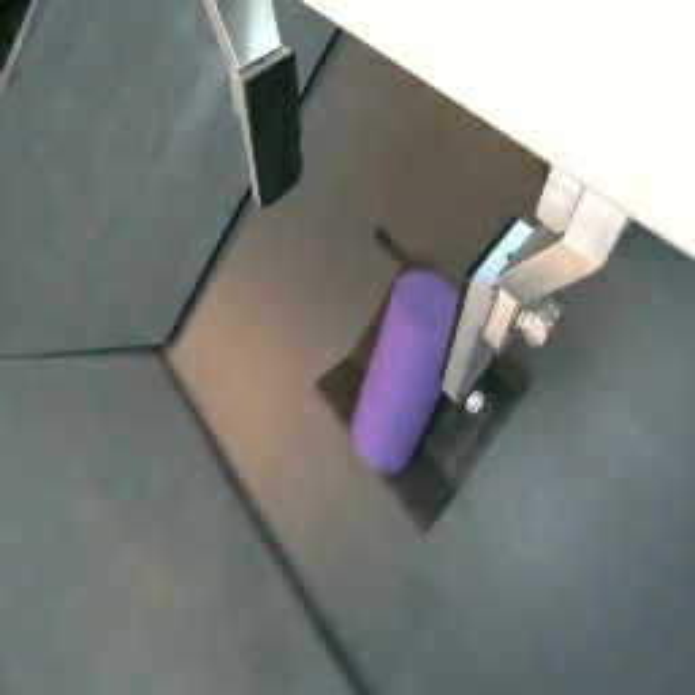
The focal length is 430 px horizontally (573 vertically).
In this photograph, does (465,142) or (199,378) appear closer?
(465,142)

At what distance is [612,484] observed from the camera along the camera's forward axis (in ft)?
0.92

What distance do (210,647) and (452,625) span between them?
18.9 centimetres

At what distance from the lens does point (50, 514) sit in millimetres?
366

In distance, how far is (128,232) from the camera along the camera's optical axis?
0.41 meters

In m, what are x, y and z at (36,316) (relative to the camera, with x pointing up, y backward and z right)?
(0.024, -0.425, -0.307)

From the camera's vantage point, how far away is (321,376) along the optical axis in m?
0.38

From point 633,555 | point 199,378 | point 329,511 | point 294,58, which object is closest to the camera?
point 294,58

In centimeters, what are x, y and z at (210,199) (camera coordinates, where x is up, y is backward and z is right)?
(11.0, -41.8, -12.8)

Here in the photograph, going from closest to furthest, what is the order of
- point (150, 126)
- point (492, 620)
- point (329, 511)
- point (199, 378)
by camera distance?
point (492, 620), point (329, 511), point (150, 126), point (199, 378)

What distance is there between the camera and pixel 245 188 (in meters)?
0.42

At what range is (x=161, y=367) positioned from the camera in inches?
17.83

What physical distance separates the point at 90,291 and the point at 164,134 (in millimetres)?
143

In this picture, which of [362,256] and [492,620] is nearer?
[492,620]

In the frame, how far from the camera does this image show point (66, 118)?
37.8cm

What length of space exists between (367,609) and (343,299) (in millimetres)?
195

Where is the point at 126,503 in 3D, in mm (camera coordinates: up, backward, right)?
(-106, -379, -192)

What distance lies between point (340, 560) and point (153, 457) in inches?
7.60

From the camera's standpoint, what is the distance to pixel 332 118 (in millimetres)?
394

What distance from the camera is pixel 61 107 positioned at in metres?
0.38

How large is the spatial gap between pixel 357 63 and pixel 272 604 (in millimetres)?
367

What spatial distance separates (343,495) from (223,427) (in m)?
0.14

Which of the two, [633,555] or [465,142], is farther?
[465,142]
